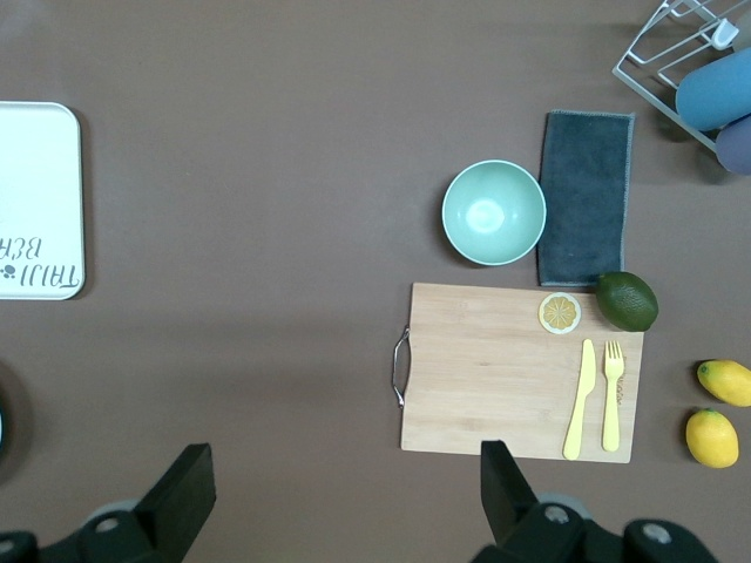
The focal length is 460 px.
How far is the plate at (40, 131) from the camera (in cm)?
62.1
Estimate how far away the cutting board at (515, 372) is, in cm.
64.6
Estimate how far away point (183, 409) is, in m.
0.636
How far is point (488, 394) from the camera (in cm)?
62.7
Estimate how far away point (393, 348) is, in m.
0.631
